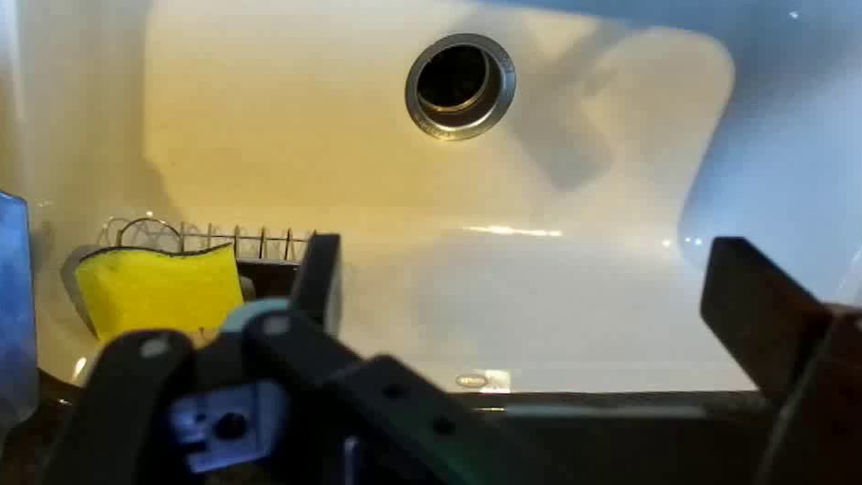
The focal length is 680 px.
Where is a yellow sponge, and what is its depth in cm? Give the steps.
Position in the image: (159, 289)
Endpoints: (73, 295), (242, 289)
Size in pixels = sqrt((242 - 73)**2 + (295 - 289)**2) = 169 px
Real size ~ 13.2 cm
Distance from the camera = focal length * real size / size in pixels = 680 * 13.2 / 169 = 53.1 cm
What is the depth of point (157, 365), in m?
0.103
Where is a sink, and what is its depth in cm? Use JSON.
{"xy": [444, 203], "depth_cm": 73.5}
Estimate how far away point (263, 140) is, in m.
0.650
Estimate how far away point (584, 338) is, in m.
0.690
